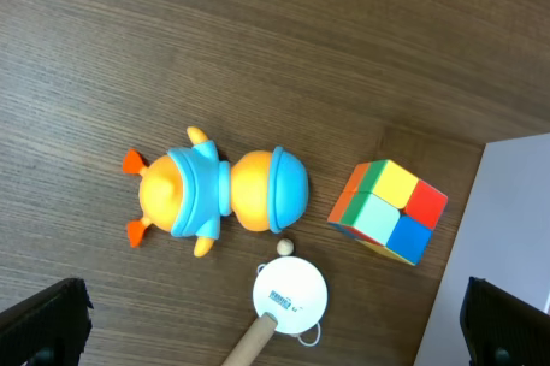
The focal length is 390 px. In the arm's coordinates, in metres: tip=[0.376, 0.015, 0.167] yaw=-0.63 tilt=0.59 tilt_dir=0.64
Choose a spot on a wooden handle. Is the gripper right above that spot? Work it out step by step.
Wooden handle: at (259, 334)
Where the gripper would land: (226, 234)
Offset right in the picture ≈ 0.023 m
Offset up in the picture ≈ -0.064 m
Picture right, in the arm's axes = (cos(yaw), sin(yaw)) = (cos(-0.63), sin(-0.63)) = (0.808, -0.589)
Picture up, in the arm's axes = (-sin(yaw), cos(yaw)) = (0.589, 0.808)
Move = offset right · picture right + offset up · picture up = 0.023 · (0.808, -0.589) + (-0.064) · (0.589, 0.808) = (-0.019, -0.065) m
New position = tip + move = (0.376, 0.015) + (-0.019, -0.065) = (0.357, -0.050) m
Length of the move = √((-0.019)² + (-0.065)²) = 0.068 m
Lined up (within 0.02 m)? 0.068 ≥ 0.02, so no
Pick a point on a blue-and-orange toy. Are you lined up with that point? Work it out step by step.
Blue-and-orange toy: at (195, 188)
Where the gripper would land: (226, 234)
Offset right in the picture ≈ -0.020 m
Offset up in the picture ≈ 0.030 m
Picture right, in the arm's axes = (cos(yaw), sin(yaw)) = (cos(-0.63), sin(-0.63)) = (0.808, -0.589)
Picture up, in the arm's axes = (-sin(yaw), cos(yaw)) = (0.589, 0.808)
Move = offset right · picture right + offset up · picture up = -0.020 · (0.808, -0.589) + 0.030 · (0.589, 0.808) = (0.002, 0.036) m
New position = tip + move = (0.376, 0.015) + (0.002, 0.036) = (0.378, 0.051) m
Length of the move = √(0.002² + 0.036²) = 0.036 m
Lined up (within 0.02 m)? 0.036 ≥ 0.02, so no
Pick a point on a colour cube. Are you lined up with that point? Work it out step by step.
Colour cube: at (390, 206)
Where the gripper would land: (226, 234)
Offset right in the picture ≈ 0.099 m
Offset up in the picture ≈ 0.020 m
Picture right, in the arm's axes = (cos(yaw), sin(yaw)) = (cos(-0.63), sin(-0.63)) = (0.808, -0.589)
Picture up, in the arm's axes = (-sin(yaw), cos(yaw)) = (0.589, 0.808)
Move = offset right · picture right + offset up · picture up = 0.099 · (0.808, -0.589) + 0.020 · (0.589, 0.808) = (0.092, -0.042) m
New position = tip + move = (0.376, 0.015) + (0.092, -0.042) = (0.468, -0.027) m
Length of the move = √(0.092² + (-0.042)²) = 0.101 m
Lined up (within 0.02 m)? 0.101 ≥ 0.02, so no
